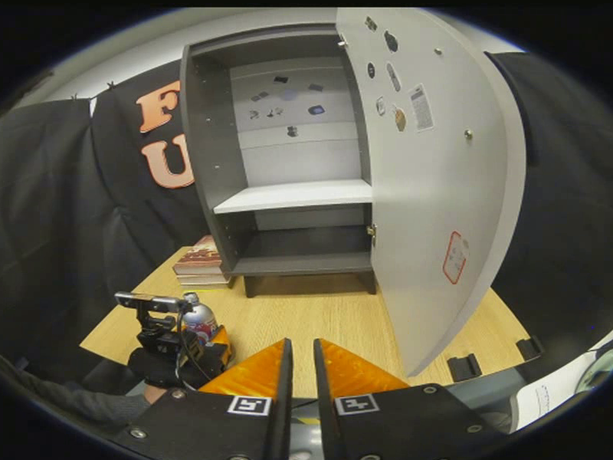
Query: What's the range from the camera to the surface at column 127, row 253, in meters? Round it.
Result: 1.01
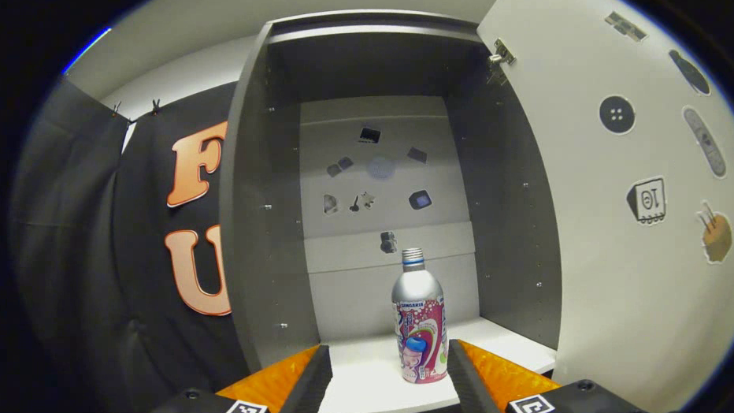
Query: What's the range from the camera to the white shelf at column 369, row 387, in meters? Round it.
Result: 0.26
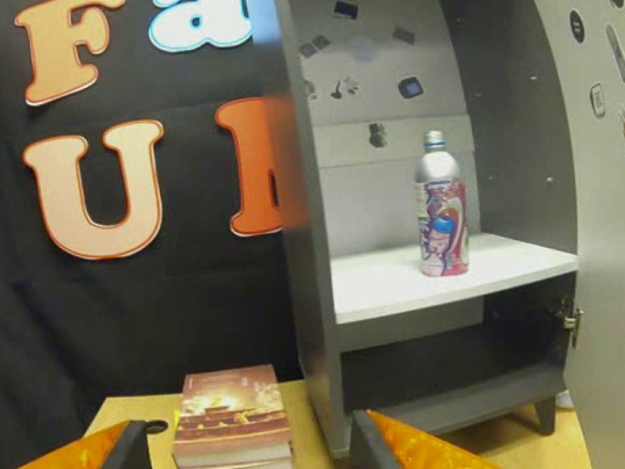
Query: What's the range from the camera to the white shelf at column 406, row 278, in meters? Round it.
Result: 0.57
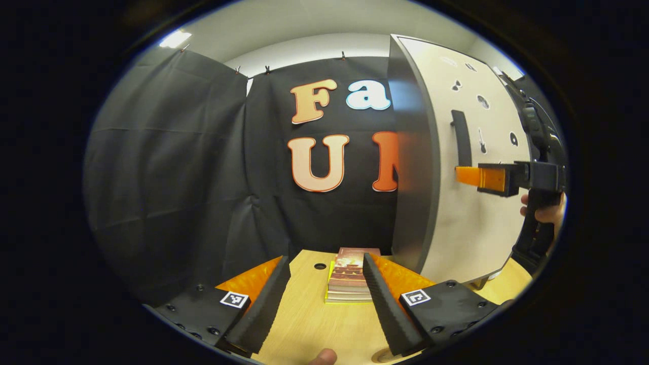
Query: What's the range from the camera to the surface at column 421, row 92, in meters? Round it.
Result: 0.24
